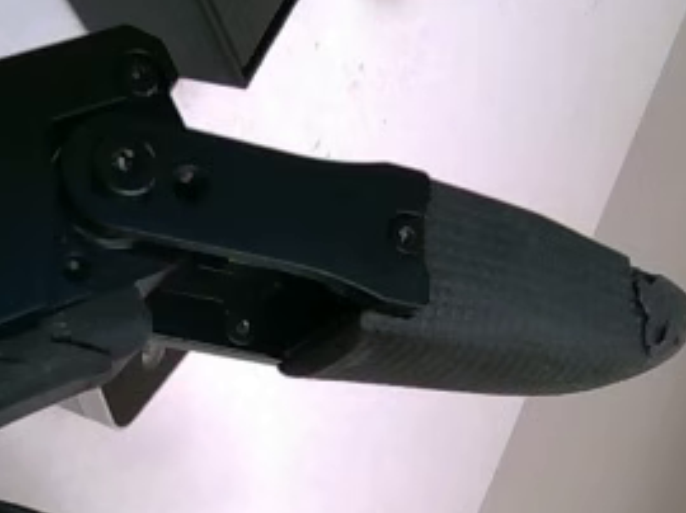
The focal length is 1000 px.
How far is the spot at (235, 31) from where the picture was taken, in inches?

about 8.2 inches

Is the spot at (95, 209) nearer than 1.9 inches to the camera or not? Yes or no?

no

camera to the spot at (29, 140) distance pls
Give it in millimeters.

about 84 millimeters

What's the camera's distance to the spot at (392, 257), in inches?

about 3.8 inches

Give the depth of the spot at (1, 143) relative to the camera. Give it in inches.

about 3.2 inches

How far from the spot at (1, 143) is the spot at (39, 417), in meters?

about 0.178 meters

